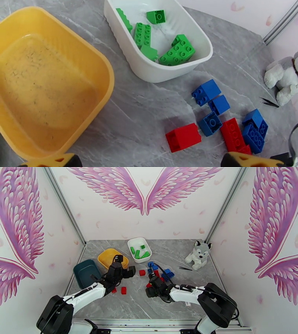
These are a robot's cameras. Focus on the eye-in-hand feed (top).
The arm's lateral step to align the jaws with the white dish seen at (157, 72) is 0.006 m to the right.
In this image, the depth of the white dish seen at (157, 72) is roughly 0.242 m.
